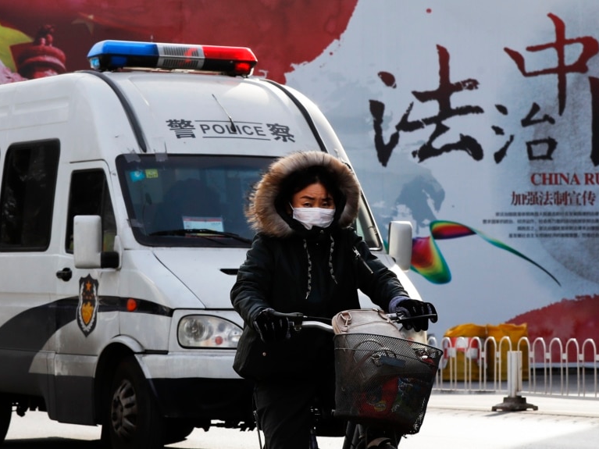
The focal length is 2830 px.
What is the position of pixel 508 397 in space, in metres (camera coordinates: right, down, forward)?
(2.23, 1.84, 30.09)

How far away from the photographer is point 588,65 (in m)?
43.1

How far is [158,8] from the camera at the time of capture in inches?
1718

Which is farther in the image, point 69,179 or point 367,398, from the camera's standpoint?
point 69,179

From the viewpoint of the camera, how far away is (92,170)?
19.4 meters

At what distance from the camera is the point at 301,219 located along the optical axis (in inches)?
442

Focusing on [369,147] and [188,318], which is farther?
[369,147]

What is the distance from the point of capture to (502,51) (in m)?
43.4

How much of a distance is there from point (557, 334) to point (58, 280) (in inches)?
932

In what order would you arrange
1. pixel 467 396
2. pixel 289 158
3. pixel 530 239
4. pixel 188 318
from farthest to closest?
pixel 530 239 > pixel 467 396 > pixel 188 318 > pixel 289 158

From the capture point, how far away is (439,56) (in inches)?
1711

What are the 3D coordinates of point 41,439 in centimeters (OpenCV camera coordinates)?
(-219, 182, 2397)

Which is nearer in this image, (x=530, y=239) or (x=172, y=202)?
(x=172, y=202)

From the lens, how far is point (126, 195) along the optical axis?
18759 mm

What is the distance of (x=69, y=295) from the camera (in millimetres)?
19575

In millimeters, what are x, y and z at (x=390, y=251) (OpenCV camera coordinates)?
(626, 183, 19511)

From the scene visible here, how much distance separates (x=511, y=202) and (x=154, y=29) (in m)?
6.12

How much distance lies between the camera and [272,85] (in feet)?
69.4

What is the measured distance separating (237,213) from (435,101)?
2458 cm

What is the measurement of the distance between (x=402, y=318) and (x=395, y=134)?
33.0 m

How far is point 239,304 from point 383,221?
32402mm

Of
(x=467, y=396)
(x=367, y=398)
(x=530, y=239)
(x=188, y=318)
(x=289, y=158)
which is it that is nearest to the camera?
(x=367, y=398)

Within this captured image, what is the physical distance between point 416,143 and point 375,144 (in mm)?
633
